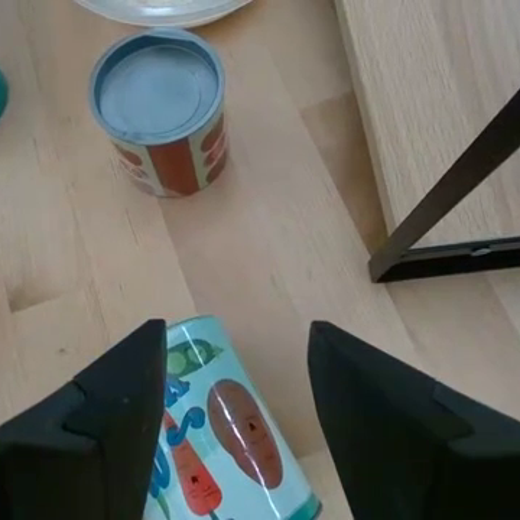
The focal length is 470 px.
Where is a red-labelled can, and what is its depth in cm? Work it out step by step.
Pixel: (159, 107)
Opposite edges: (156, 31), (159, 195)
Apparent size = √((159 - 156)² + (195 - 31)²) = 164 px
Real size ≈ 8.0 cm
Depth = focal length × real size / apparent size = 470 × 8.0 / 164 = 22.9 cm
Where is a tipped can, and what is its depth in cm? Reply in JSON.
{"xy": [227, 432], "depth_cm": 16.6}
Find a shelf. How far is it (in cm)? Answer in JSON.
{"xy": [487, 100], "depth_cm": 20.9}
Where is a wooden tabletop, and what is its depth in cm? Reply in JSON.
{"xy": [285, 260], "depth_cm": 24.3}
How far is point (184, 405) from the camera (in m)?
0.169
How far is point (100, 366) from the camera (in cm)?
7.6
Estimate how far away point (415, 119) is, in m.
0.210
